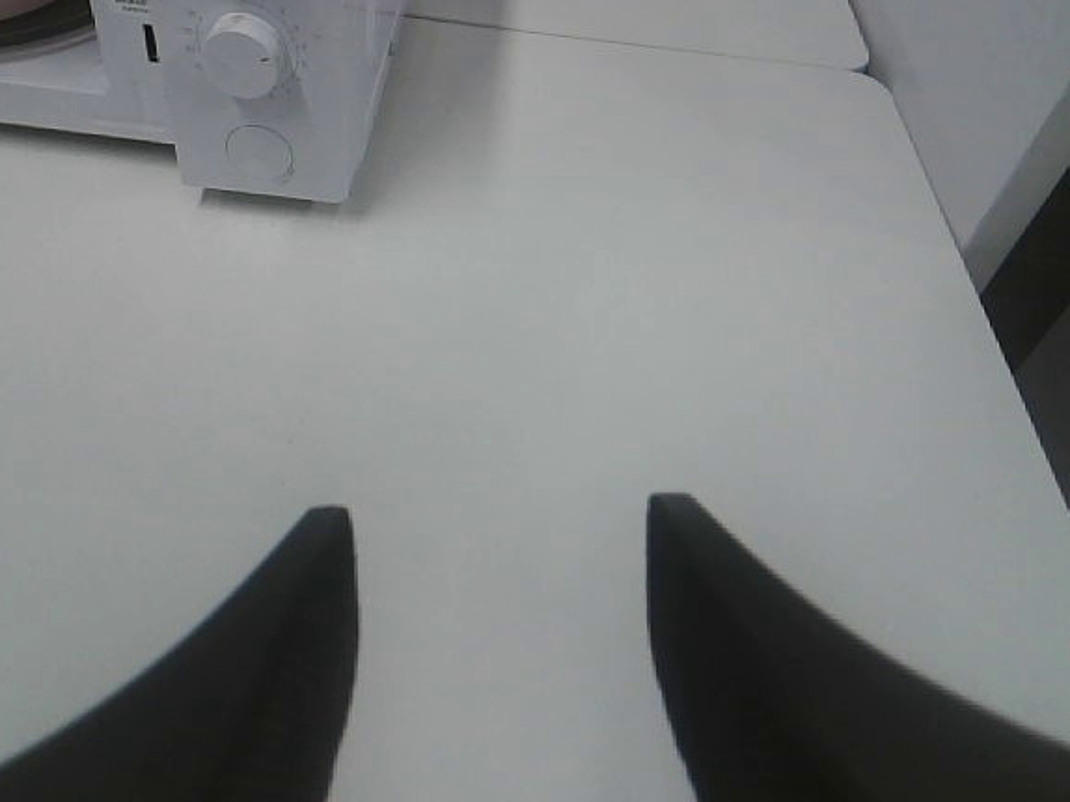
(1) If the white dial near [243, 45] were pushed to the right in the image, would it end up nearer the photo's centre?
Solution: Yes
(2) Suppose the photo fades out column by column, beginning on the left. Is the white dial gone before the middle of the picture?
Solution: Yes
